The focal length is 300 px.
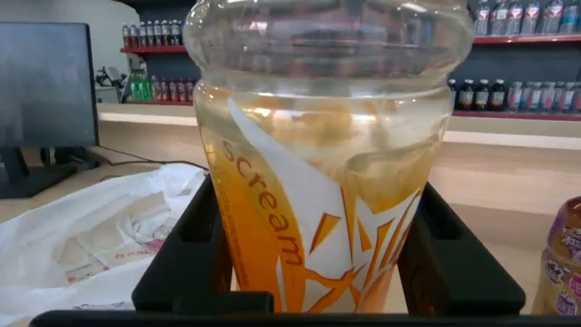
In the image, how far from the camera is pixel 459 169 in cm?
56.8

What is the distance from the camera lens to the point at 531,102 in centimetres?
178.6

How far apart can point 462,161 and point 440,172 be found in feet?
0.141

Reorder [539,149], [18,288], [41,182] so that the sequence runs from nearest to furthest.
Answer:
[18,288], [539,149], [41,182]

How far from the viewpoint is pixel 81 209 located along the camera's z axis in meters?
0.447

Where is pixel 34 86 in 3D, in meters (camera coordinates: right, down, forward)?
(-0.576, -0.174, 0.658)

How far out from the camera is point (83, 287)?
0.340 metres

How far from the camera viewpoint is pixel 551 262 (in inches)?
9.64

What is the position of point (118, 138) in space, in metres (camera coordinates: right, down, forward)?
(-0.499, -0.074, 0.854)

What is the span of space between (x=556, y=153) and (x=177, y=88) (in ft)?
7.258

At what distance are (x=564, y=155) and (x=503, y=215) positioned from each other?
0.140 meters

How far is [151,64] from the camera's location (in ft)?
7.560

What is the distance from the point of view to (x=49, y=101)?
66.2 cm

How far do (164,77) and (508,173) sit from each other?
7.838 ft

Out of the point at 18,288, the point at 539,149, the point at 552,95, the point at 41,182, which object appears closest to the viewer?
the point at 18,288

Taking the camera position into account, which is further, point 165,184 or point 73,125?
point 73,125

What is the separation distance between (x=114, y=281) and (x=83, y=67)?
530mm

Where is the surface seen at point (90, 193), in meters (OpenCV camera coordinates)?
(-0.308, 0.046, 0.452)

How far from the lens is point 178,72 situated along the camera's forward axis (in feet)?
7.739

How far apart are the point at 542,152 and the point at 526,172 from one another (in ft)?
0.141

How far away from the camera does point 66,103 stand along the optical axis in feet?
2.176

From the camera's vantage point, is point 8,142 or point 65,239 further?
point 8,142

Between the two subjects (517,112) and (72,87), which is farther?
(517,112)
